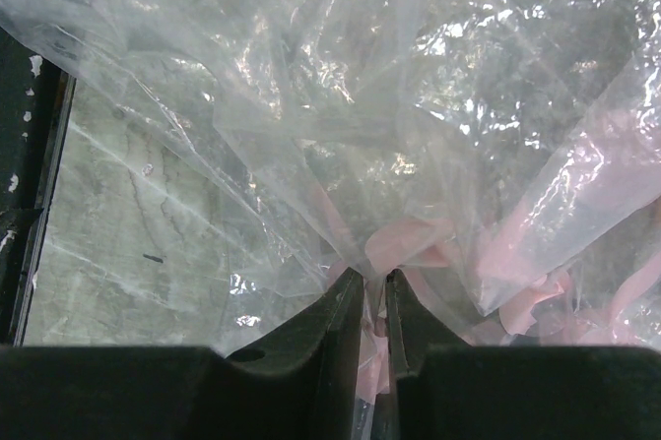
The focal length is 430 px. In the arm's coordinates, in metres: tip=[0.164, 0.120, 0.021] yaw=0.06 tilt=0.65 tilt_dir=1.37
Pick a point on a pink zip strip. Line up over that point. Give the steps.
Pink zip strip: pixel (402, 242)
Going straight down, the gripper lands at: (365, 262)
Gap right in the image: about 0.014 m
Gap up in the image: about 0.007 m
Image right, in the arm's axes = (cos(yaw), sin(yaw)) = (cos(0.06), sin(0.06)) = (0.998, 0.060)
Image up, in the arm's axes = (-sin(yaw), cos(yaw)) = (-0.060, 0.998)
Move = gap right * image right + gap up * image up = 0.014 * (0.998, 0.060) + 0.007 * (-0.060, 0.998) = (0.014, 0.008) m
New position = tip + move = (0.164, 0.120) + (0.014, 0.008) = (0.178, 0.128) m
Length of the move = sqrt(0.014^2 + 0.008^2) = 0.016 m
Lined up before the move (within 0.02 m)? 0.016 < 0.02, so yes
